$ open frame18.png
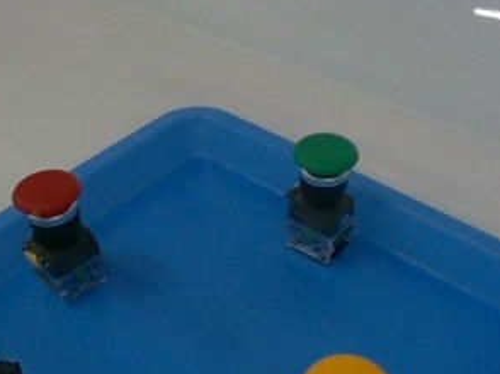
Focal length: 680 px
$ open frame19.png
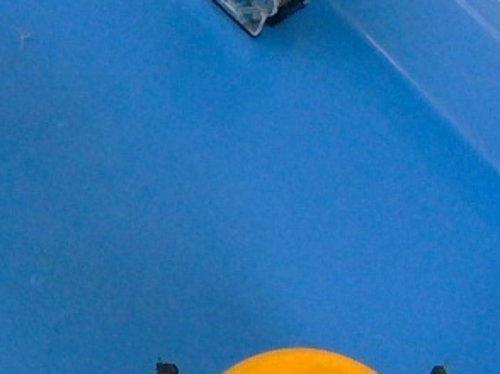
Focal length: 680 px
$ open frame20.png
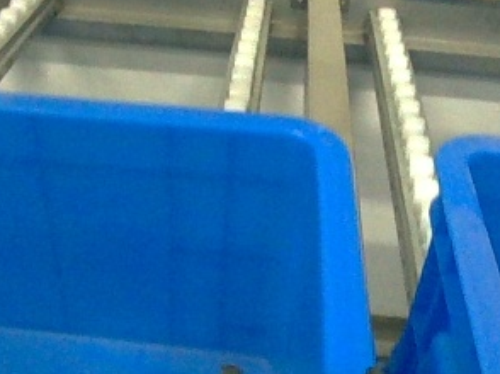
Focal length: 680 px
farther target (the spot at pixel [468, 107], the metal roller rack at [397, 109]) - The spot at pixel [468, 107].
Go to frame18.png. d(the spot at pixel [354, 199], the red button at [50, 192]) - 0.19 m.
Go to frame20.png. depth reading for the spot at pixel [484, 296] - 0.24 m.
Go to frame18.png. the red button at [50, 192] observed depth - 0.37 m.
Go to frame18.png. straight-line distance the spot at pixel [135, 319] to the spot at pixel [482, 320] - 0.20 m.
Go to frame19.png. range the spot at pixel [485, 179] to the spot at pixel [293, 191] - 0.07 m.
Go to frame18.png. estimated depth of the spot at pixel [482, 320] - 0.40 m.
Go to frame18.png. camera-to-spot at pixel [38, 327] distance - 0.39 m.
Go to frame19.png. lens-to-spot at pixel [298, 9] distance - 0.23 m.
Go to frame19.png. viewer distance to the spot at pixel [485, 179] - 0.22 m.
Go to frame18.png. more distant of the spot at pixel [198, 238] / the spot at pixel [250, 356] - The spot at pixel [198, 238].
